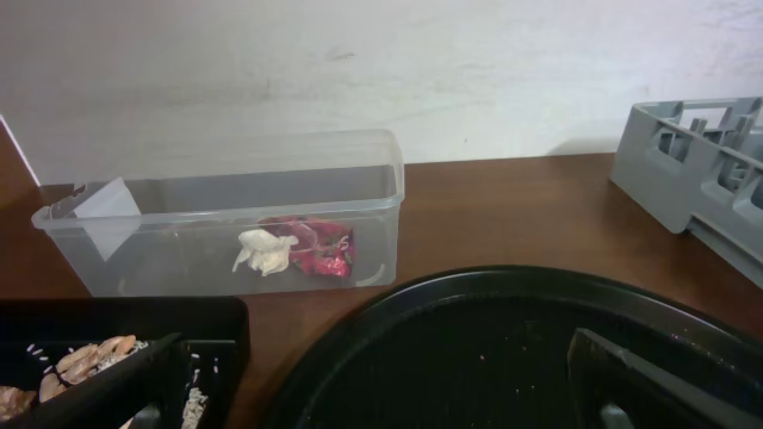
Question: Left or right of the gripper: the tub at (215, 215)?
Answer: Left.

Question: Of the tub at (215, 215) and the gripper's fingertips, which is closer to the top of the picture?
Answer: The tub at (215, 215).

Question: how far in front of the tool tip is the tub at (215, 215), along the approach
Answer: ~20.6 cm.

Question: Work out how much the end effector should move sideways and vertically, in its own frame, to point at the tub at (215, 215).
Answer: 13.3 cm to the left, then 6.3 cm down.

